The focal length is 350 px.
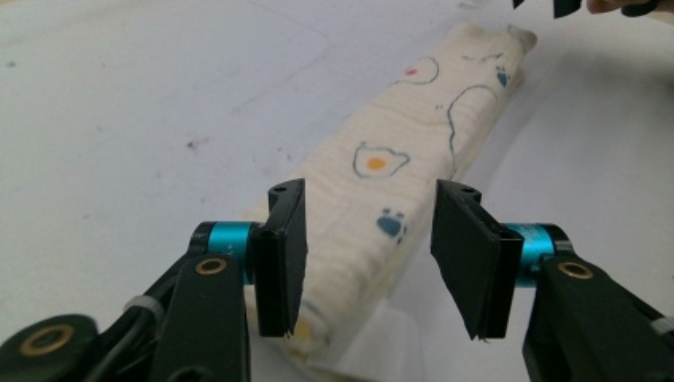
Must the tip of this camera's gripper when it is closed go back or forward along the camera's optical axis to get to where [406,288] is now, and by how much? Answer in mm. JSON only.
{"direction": "forward", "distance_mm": 49}

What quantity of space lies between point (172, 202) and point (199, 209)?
0.015 metres

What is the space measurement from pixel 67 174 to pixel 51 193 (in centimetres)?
1.3

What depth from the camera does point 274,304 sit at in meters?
0.076

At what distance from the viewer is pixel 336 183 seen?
0.569 feet

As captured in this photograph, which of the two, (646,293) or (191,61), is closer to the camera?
(646,293)

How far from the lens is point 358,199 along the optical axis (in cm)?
16.7

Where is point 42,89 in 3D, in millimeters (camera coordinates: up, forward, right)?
(66, 225, -194)

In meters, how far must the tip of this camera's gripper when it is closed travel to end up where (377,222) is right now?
0.047

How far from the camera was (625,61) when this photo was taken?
0.338 m

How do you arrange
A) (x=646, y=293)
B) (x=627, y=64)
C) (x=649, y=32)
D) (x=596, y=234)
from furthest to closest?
(x=649, y=32) → (x=627, y=64) → (x=596, y=234) → (x=646, y=293)

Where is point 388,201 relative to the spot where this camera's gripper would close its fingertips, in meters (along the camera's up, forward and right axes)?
(0.003, 0.053, 0.015)

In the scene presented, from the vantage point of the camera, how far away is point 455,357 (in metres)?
0.145

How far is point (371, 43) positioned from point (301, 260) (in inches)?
10.49

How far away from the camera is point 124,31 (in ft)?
0.920

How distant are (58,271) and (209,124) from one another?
111 mm

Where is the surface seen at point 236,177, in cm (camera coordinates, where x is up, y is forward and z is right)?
(0.8, 19.4, -5.7)

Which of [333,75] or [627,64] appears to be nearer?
[333,75]

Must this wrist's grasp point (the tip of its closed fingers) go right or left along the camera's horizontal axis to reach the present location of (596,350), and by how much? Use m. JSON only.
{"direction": "right", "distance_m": 0.028}

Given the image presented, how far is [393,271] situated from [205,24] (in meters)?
0.268

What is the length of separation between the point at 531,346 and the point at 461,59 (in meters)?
0.231

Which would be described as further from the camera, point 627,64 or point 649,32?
point 649,32

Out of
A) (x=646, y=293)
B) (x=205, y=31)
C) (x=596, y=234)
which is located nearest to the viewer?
(x=646, y=293)

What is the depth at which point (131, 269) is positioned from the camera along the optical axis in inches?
6.06

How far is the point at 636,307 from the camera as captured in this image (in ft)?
0.199

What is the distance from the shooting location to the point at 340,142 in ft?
0.634

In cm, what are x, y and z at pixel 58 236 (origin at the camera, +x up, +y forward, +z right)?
(-2.1, 16.1, -13.1)
